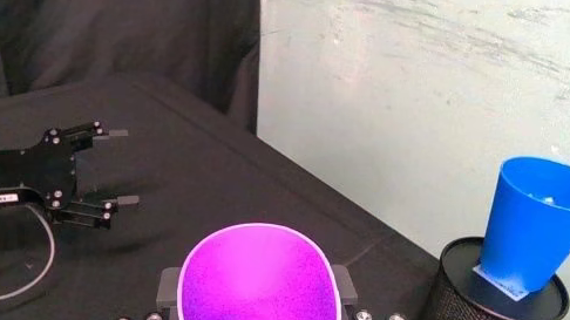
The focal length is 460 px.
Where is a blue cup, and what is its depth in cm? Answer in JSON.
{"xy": [543, 211], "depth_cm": 28.4}
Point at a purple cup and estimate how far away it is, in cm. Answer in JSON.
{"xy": [259, 305], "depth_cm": 17.0}
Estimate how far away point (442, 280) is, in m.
0.338
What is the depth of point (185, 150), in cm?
65.4
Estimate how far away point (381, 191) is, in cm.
88.0
